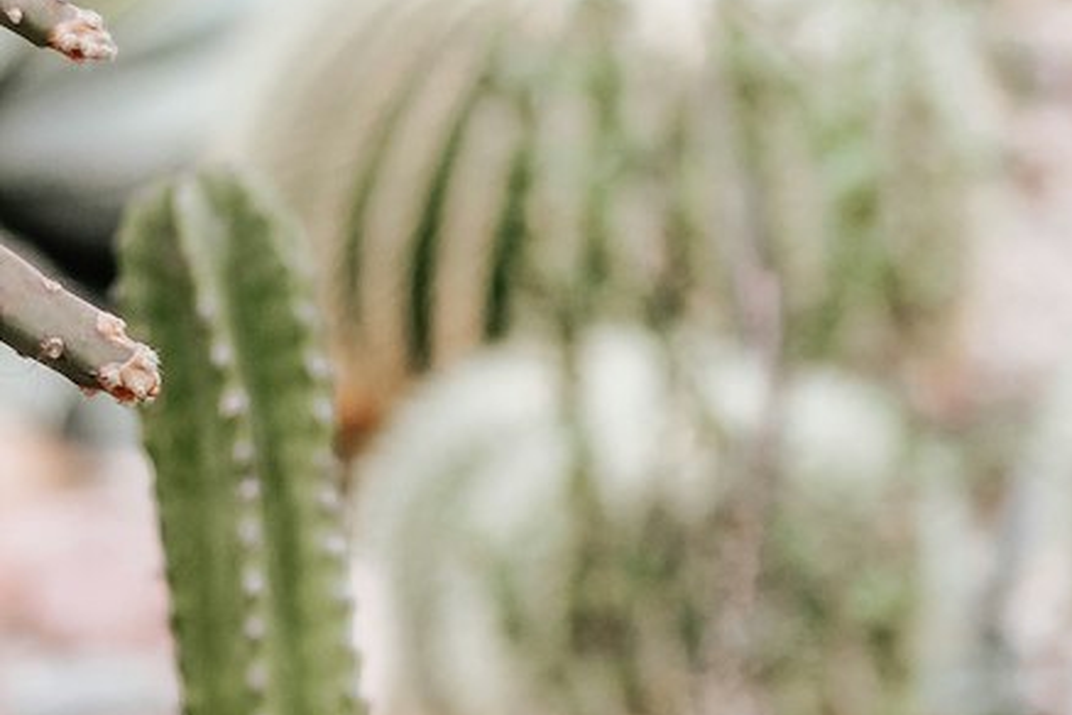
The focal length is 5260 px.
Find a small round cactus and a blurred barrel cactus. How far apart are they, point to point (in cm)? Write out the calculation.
Small round cactus: pixel (647, 579), depth ≈ 226.5 cm
Blurred barrel cactus: pixel (578, 135), depth ≈ 246.0 cm
Gap in the image plane ≈ 22.4 cm
Depth gap = 246.0 - 226.5 = 19.5 cm
Total distance = √(gap in the image plane² + depth gap²) = √(22.4² + 19.5²) = 29.7 cm
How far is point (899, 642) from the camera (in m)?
2.350
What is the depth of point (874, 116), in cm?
261.4
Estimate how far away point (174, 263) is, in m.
1.231
